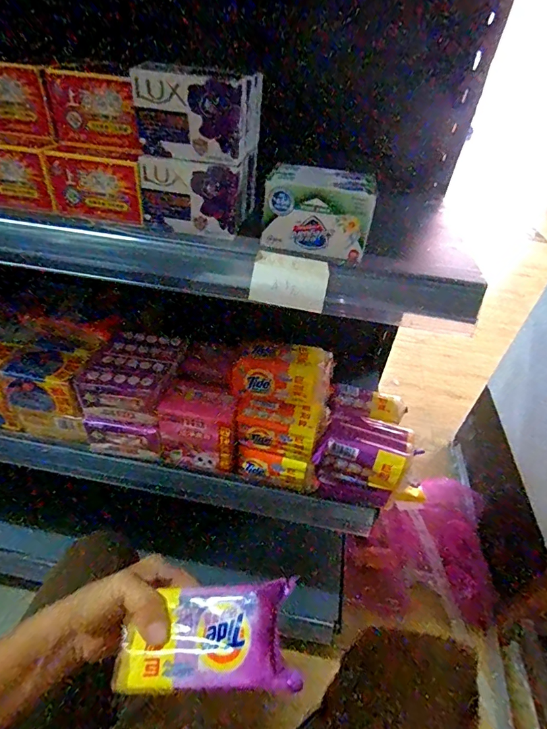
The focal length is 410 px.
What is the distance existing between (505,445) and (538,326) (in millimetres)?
317

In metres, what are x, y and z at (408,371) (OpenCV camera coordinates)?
(0.524, 0.027, 1.579)

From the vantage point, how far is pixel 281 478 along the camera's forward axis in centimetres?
58.5

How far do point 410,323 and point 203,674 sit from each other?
163.8 centimetres

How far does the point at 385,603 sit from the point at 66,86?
1108 mm

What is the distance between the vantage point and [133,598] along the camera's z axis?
0.31m

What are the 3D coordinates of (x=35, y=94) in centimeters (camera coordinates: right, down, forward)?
(-22.2, -25.2, 38.1)

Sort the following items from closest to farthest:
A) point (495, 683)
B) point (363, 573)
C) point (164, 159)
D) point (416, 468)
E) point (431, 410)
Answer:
point (164, 159), point (495, 683), point (363, 573), point (416, 468), point (431, 410)

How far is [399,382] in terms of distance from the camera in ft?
5.05

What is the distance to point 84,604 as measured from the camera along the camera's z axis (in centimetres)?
32.3

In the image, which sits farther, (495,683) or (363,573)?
(363,573)

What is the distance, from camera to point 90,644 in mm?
324

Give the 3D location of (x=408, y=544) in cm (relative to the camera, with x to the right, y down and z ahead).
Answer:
(33.7, 44.9, 102.0)

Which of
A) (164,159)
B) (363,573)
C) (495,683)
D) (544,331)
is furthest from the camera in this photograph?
(363,573)

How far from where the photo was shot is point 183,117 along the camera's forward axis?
335 mm

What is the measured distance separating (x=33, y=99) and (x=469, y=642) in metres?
1.15

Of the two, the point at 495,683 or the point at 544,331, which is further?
the point at 544,331

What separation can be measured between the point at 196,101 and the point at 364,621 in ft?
3.54

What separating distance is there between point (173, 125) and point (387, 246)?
1.307 feet

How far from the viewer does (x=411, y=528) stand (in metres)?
1.03

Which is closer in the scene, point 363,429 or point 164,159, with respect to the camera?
point 164,159

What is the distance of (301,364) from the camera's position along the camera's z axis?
53.4 cm

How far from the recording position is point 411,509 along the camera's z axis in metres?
1.07
